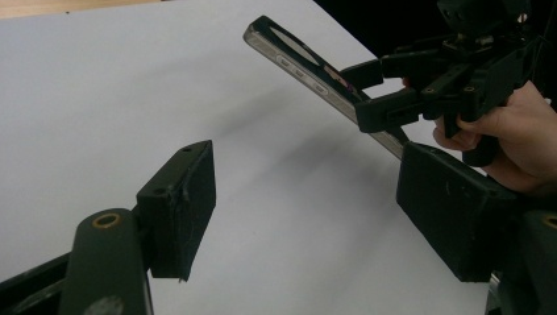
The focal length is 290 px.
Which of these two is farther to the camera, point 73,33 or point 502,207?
point 73,33

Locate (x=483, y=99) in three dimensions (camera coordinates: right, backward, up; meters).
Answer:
(0.127, -0.175, 0.036)

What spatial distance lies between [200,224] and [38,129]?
20.2 centimetres

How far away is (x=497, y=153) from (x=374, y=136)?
5.01 inches

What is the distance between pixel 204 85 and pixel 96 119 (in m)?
0.11

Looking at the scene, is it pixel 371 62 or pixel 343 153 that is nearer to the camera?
pixel 371 62

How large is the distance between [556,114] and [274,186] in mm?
235

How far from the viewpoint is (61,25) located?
270 millimetres

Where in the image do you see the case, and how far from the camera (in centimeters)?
[308, 65], 20.0 centimeters

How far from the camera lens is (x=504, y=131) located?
20.8 cm

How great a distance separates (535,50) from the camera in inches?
7.40

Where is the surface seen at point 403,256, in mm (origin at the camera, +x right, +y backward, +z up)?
(124, -283, -98)

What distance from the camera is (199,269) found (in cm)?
20.3

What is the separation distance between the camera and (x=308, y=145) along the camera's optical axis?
1.031 feet

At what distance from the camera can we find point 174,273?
7.2 cm

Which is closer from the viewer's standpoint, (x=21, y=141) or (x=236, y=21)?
(x=21, y=141)

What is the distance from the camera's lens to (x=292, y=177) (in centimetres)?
28.2

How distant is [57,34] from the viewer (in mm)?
262
